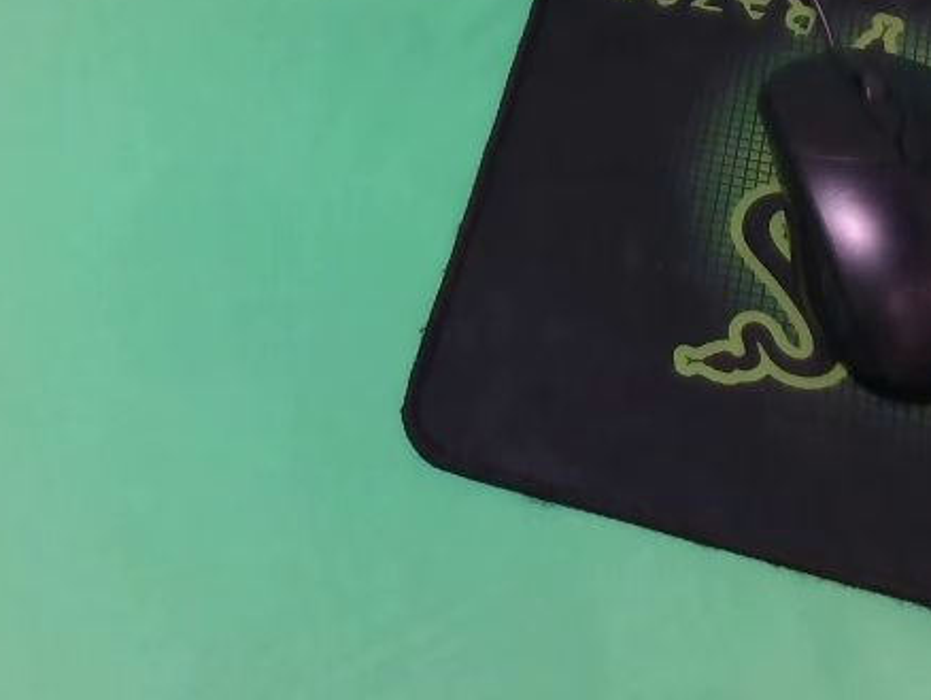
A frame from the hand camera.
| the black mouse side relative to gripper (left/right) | right |
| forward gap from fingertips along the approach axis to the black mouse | 24.7 cm |
